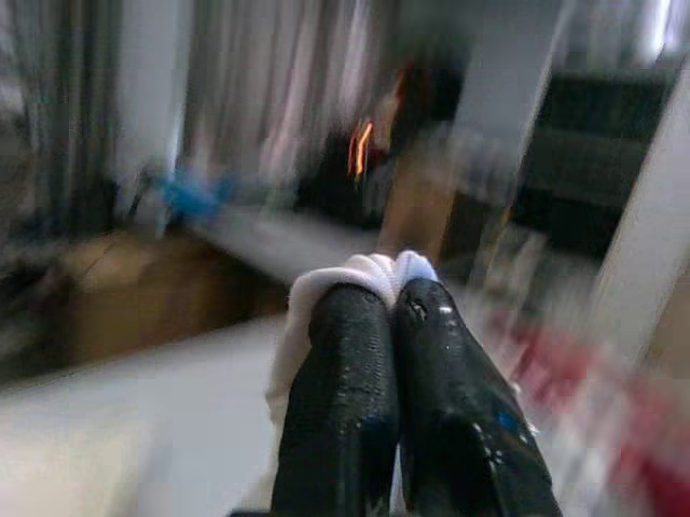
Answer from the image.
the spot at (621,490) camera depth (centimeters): 49.0
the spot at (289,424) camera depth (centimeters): 6.4
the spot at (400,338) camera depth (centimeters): 7.7
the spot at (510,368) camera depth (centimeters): 83.3
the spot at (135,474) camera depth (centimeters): 39.6
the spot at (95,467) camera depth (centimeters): 39.8
